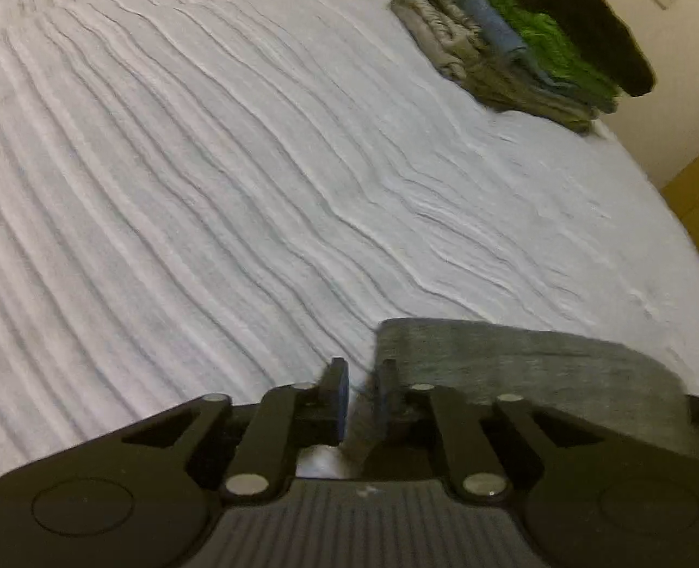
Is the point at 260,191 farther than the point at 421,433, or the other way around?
the point at 260,191

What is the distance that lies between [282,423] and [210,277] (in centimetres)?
9.5

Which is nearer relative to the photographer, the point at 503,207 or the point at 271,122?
the point at 271,122

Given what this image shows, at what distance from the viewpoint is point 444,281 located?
8.61 inches

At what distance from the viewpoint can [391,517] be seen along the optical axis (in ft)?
0.17

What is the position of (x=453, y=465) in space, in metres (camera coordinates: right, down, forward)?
(0.018, 0.032, 0.065)

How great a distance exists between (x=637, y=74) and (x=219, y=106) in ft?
1.66

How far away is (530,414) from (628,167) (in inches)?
26.05

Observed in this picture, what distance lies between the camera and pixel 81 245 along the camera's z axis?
0.455 ft

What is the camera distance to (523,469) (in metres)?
0.07

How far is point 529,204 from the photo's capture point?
0.32 meters

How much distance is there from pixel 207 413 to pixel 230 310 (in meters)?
0.08

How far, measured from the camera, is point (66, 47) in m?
0.18

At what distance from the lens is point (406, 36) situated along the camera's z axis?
40.7cm

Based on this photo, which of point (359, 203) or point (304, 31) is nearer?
point (359, 203)

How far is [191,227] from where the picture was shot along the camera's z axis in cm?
16.8

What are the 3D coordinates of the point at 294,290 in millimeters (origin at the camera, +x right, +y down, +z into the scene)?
(-24, 3, 176)
